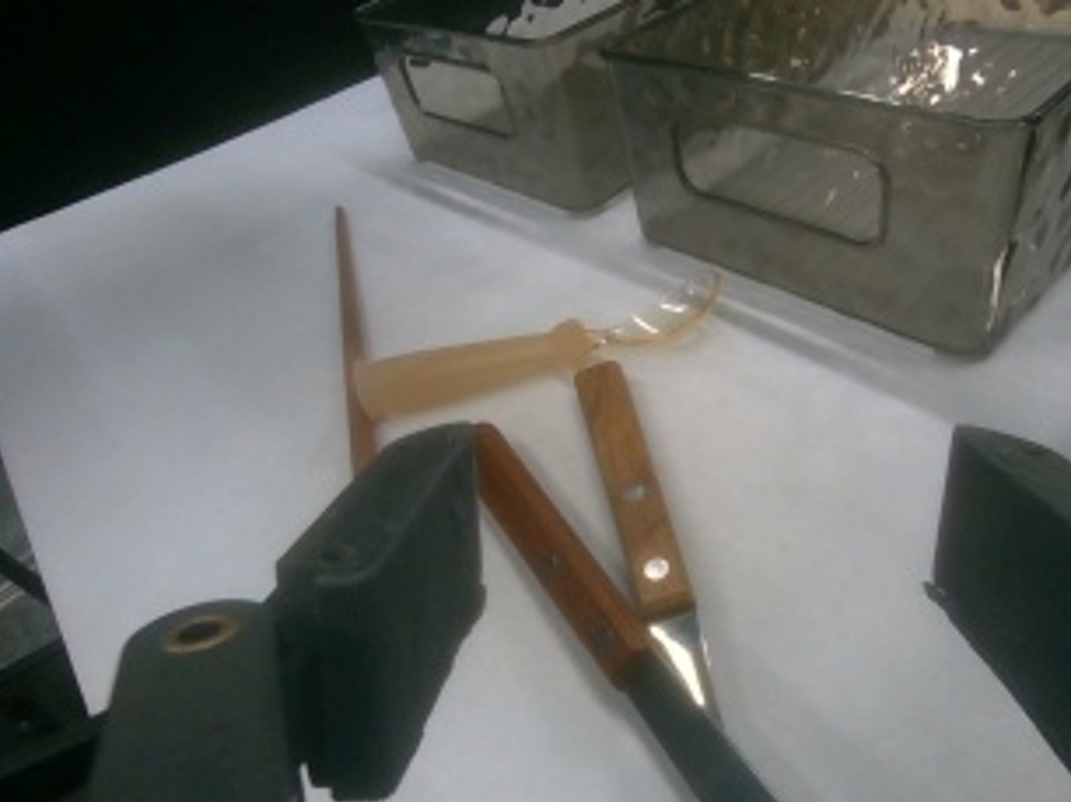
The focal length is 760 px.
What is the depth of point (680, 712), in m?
0.157
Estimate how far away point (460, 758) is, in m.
0.172
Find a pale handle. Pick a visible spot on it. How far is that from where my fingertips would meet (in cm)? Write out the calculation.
Where the fingertips would meet: at (699, 464), depth: about 11.2 cm
Pale handle: at (432, 376), depth: about 25.9 cm
Ahead = object depth - fingertip depth = 25.9 - 11.2 = 14.7 cm
Right of the fingertips: about -7.9 cm
Down from the fingertips: about -2.1 cm
Total distance = sqrt(ahead^2 + right^2 + down^2) = sqrt(14.7^2 + (-7.9)^2 + (-2.1)^2) = 16.8 cm
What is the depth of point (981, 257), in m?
0.210
